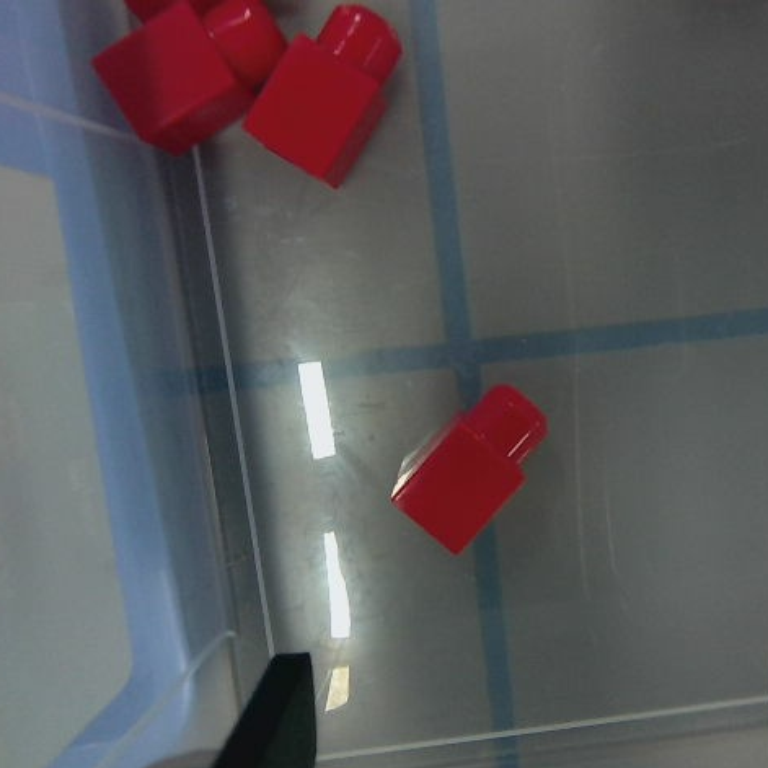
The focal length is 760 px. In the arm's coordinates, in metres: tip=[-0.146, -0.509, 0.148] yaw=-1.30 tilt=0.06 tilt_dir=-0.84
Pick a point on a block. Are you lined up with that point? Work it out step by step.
Block: at (468, 473)
Spot straight below the gripper: (496, 509)
Offset right in the image ≈ -0.012 m
Offset up in the image ≈ 0.022 m
Image right, in the arm's axes = (cos(yaw), sin(yaw)) = (cos(-1.30), sin(-1.30)) = (0.267, -0.964)
Image up, in the arm's axes = (-sin(yaw), cos(yaw)) = (0.964, 0.267)
Move = offset right × image right + offset up × image up = -0.012 × (0.267, -0.964) + 0.022 × (0.964, 0.267) = (0.018, 0.017) m
Target = tip + move = (-0.146, -0.509) + (0.018, 0.017) = (-0.128, -0.492) m
Distance to move = √(0.018² + 0.017²) = 0.025 m
Lined up (within 0.02 m)? 0.025 ≥ 0.02, so no
